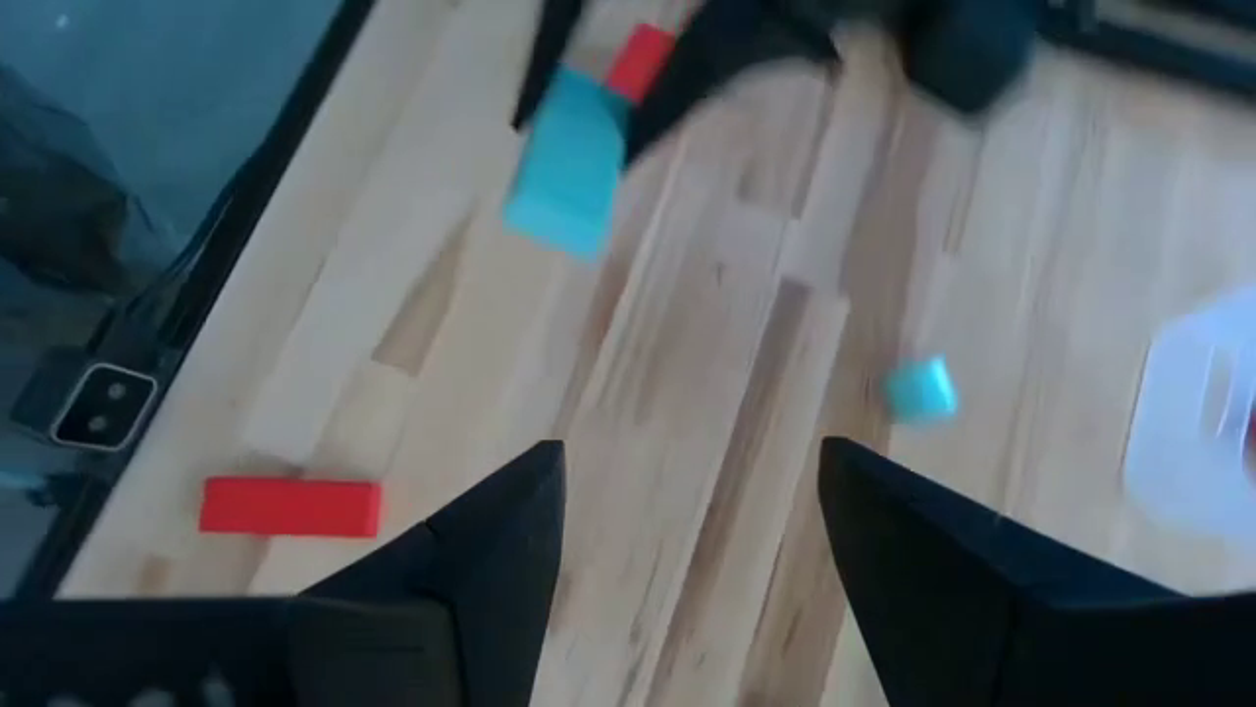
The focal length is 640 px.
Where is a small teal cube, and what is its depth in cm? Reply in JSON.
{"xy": [919, 385], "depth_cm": 36.1}
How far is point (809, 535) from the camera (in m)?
0.36
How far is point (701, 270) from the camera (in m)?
0.39
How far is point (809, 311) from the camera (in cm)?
38.7
